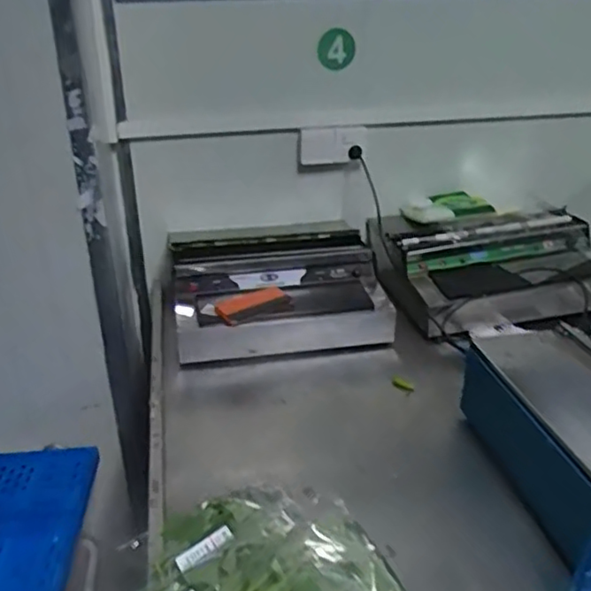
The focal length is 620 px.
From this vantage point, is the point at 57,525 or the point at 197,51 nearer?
the point at 57,525

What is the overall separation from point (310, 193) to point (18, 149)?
0.777 m

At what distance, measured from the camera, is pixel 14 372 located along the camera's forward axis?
1360 mm

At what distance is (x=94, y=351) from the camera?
1333 mm

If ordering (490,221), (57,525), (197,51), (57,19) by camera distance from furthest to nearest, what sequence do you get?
(490,221)
(197,51)
(57,525)
(57,19)

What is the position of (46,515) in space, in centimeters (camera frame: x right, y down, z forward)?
(-48.3, 42.6, 118.8)

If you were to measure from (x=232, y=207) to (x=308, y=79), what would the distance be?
15.08 inches

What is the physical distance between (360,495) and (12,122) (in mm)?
897

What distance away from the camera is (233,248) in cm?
150.1

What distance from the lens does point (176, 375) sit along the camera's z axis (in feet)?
4.309

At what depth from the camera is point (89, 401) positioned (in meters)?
1.397

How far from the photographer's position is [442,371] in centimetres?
135.8

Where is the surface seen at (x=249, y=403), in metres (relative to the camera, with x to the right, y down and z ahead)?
(-0.095, 0.221, 1.258)

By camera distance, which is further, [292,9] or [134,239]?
[134,239]

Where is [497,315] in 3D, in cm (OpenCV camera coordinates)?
(48.7, 4.8, 150.6)

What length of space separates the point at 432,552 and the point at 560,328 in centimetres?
48.6

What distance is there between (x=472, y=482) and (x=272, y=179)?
92.0 cm

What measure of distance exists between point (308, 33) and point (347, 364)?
2.601 feet

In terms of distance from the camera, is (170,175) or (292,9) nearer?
(292,9)

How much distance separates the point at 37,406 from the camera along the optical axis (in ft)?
4.582

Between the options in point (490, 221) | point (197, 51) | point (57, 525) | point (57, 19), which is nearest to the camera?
point (57, 19)

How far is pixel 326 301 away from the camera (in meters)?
1.486

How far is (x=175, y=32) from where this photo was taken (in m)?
1.388
